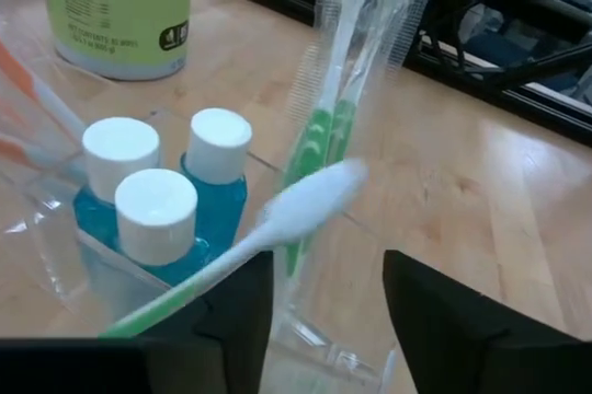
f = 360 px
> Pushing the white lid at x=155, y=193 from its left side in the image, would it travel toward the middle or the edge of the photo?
The middle
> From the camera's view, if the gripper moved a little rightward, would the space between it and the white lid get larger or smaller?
Larger
